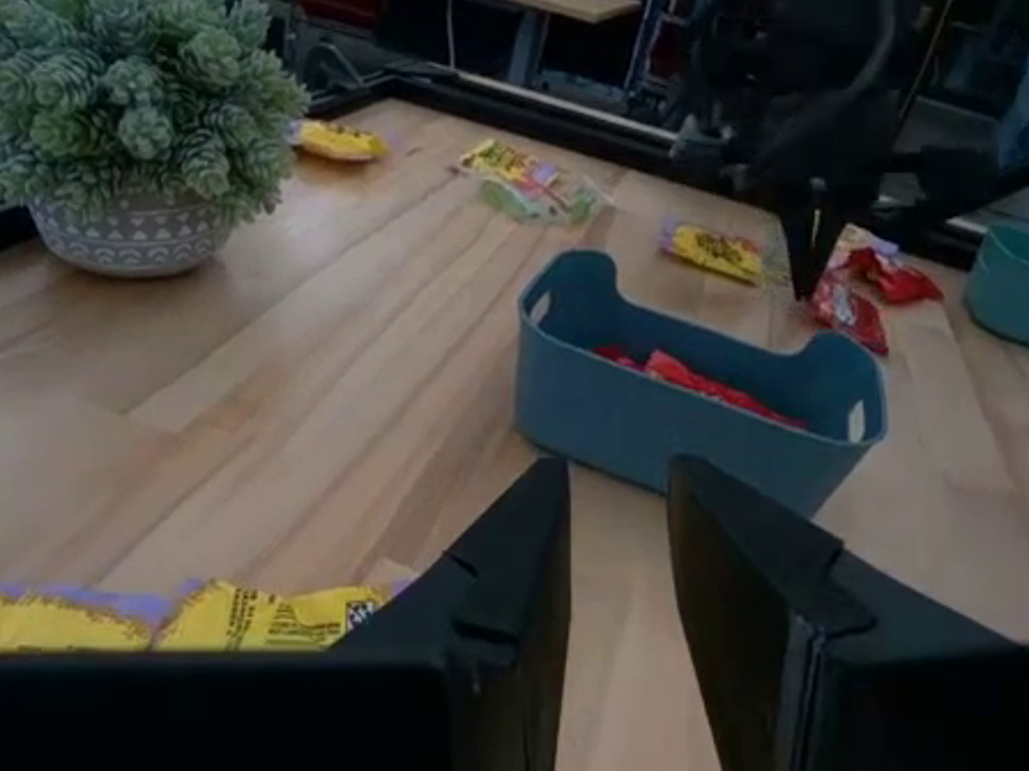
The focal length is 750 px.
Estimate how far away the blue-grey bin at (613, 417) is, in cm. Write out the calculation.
Actual size: about 14.2 cm
Edges: (520, 335), (865, 452)
Size in pixels = sqrt((865 - 520)^2 + (452 - 335)^2) = 364 px
Distance = focal length * actual size / size in pixels = 750 * 14.2 / 364 = 29.3 cm
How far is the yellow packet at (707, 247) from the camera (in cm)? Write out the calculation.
Actual size: about 8.0 cm
Edges: (663, 233), (764, 266)
Size in pixels = sqrt((764 - 663)^2 + (266 - 233)^2) = 106 px
Distance = focal length * actual size / size in pixels = 750 * 8.0 / 106 = 56.6 cm
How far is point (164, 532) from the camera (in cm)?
24.6
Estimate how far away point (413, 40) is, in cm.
301.1
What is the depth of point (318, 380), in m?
0.333
